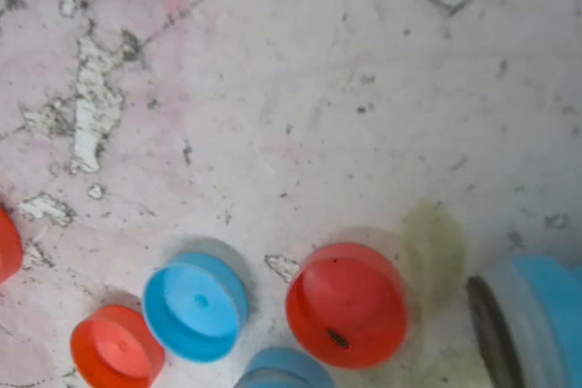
I'm curious, is the blue cap located at <196, 306> narrower than 2.2 in? (yes/no)
=> Yes.
If the camera stays put, does the blue cap located at <196, 306> need to go right or left to end up horizontally centred?
=> Right.
Can you tell me if the blue cap located at <196, 306> is right or left of the large red cap located at <346, 306> in this shot?
=> Left.
